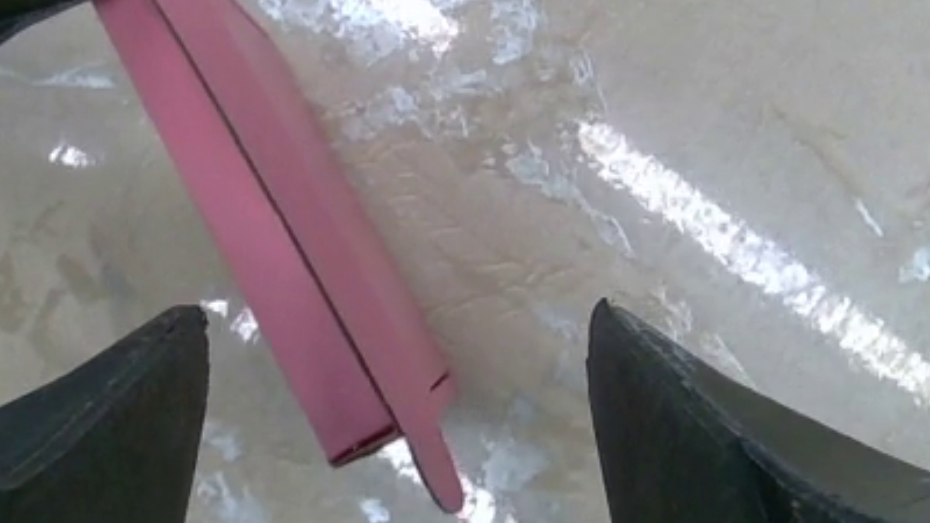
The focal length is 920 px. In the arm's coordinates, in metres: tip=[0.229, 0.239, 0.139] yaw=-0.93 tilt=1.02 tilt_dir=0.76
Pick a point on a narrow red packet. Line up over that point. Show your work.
Narrow red packet: at (345, 328)
Spot straight below the gripper: (476, 328)
Gap right in the image ≈ -0.021 m
Gap up in the image ≈ -0.001 m
Image right, in the arm's axes = (cos(yaw), sin(yaw)) = (cos(-0.93), sin(-0.93)) = (0.598, -0.802)
Image up, in the arm's axes = (-sin(yaw), cos(yaw)) = (0.802, 0.598)
Move = gap right * image right + gap up * image up = -0.021 * (0.598, -0.802) + (-0.001) * (0.802, 0.598) = (-0.013, 0.016) m
Goal = tip + move = (0.229, 0.239) + (-0.013, 0.016) = (0.216, 0.255) m
Length of the move = sqrt((-0.013)^2 + 0.016^2) = 0.021 m
Lined up already (within 0.02 m)? 0.021 >= 0.02, so no
